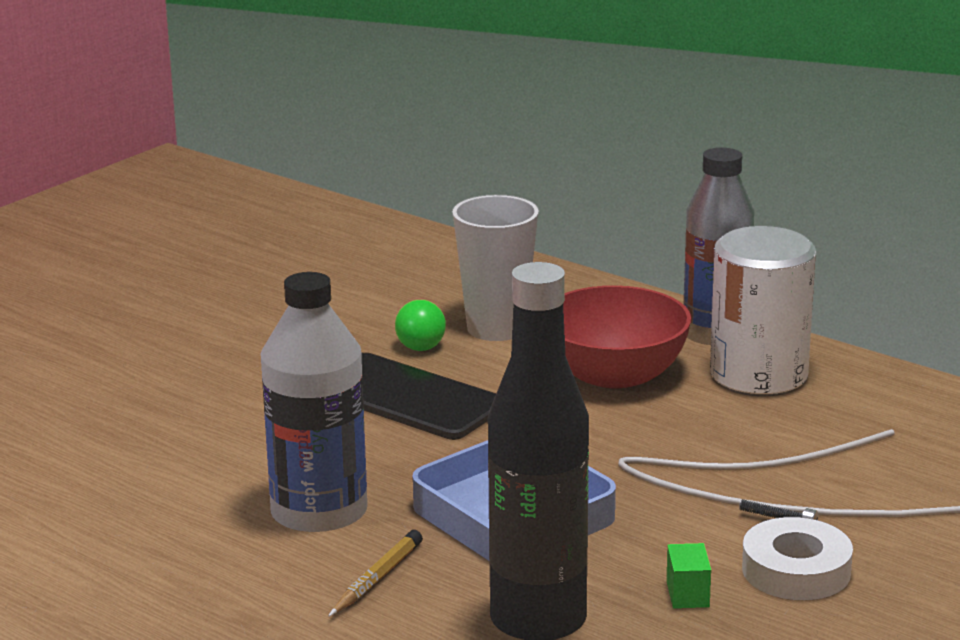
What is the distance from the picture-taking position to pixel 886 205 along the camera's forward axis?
13.508 ft

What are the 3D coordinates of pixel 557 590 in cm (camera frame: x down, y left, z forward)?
(16.2, -4.7, 123.7)

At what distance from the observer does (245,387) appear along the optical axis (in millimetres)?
1561

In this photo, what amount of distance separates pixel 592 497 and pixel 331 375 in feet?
0.670

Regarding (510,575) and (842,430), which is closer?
(510,575)

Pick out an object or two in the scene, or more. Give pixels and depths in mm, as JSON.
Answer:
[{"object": "ball", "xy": [420, 325], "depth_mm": 1590}, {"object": "cup", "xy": [492, 259], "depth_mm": 1591}]

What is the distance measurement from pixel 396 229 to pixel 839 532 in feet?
2.086

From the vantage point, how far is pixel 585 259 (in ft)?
12.770

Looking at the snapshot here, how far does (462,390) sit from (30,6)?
61.3cm

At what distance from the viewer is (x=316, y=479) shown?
1352 millimetres

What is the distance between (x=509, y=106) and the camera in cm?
468.2

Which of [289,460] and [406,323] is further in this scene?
[406,323]

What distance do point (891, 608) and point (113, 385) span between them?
2.035 feet

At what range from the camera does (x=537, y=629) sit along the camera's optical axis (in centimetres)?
124.7

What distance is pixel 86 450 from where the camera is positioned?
1475 mm

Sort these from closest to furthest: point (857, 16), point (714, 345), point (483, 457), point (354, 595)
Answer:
point (354, 595), point (483, 457), point (714, 345), point (857, 16)

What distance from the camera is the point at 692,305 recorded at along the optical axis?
161.3 centimetres

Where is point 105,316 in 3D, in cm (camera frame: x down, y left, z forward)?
(-0.3, 30.5, 168.0)
